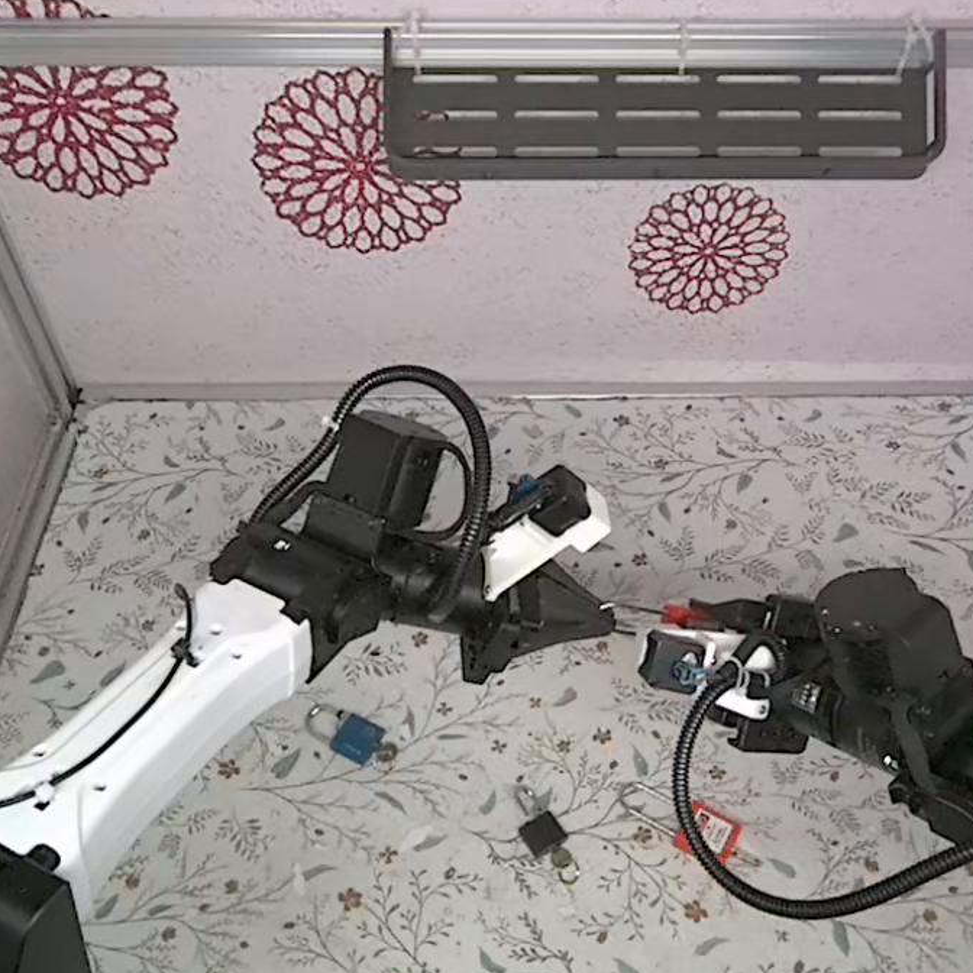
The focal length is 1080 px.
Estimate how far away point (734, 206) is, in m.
1.105
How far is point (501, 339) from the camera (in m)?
1.236
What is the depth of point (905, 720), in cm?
57.0
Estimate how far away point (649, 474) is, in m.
1.164
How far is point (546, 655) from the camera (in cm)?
102.1
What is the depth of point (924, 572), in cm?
108.8
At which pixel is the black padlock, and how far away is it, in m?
(543, 830), 0.907 m
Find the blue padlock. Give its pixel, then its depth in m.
(358, 739), 0.957 m
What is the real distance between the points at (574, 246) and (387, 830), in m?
0.616
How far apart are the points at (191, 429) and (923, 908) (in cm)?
87.0
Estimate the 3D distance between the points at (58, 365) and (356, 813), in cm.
64.3
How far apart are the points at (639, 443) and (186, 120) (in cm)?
56.4
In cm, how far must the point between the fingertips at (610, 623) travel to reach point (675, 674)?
11.5
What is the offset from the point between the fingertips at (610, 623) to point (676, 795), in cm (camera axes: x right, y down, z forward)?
2.9, 8.5, -12.3
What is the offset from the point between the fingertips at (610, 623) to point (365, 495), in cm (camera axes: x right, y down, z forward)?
-15.2, -8.8, -11.4
